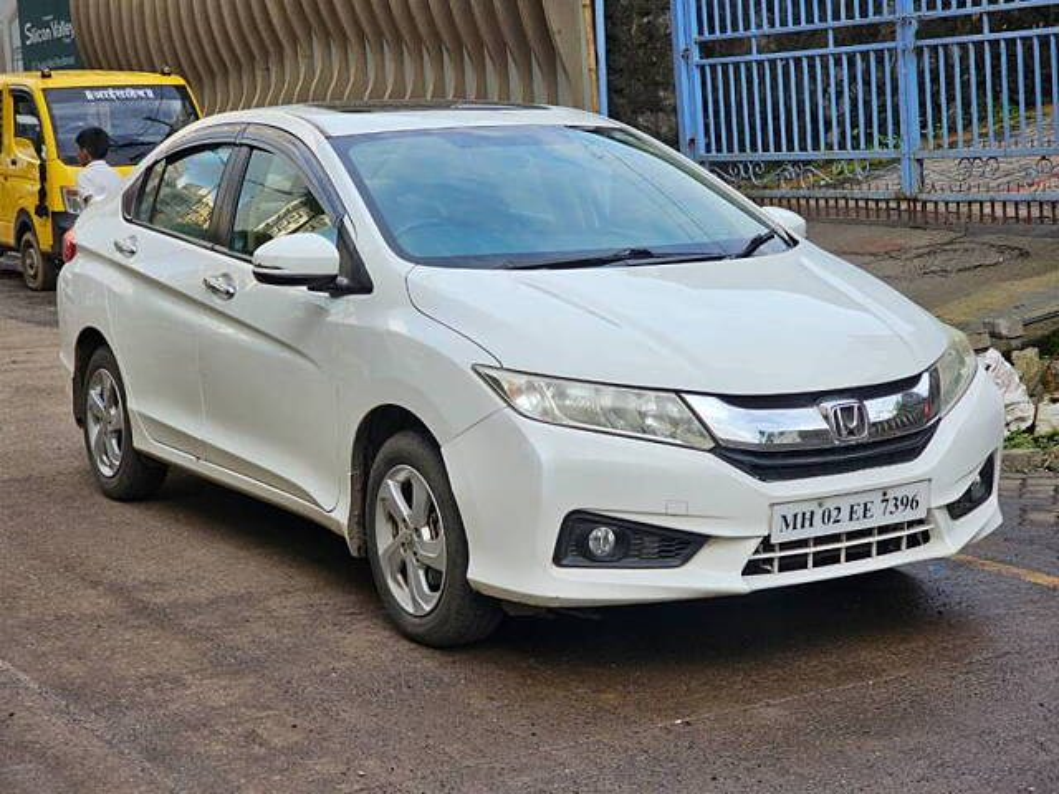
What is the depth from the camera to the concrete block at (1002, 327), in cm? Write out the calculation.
Edges: (985, 327), (1024, 327)
Real size across the line of sight ≈ 18.6 cm
Apparent size = 1024 − 985 = 39 px
Focal length ≈ 1970 px
Distance = focal length × real size / apparent size = 1970 × 18.6 / 39 = 939.5 cm
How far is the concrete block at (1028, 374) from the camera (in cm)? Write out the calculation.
Edges: (1022, 348), (1037, 395)
Real size across the line of sight ≈ 23.6 cm
Apparent size = √((1037 − 1022)² + (395 − 348)²) = 49 px
Distance = focal length × real size / apparent size = 1970 × 23.6 / 49 = 948.8 cm
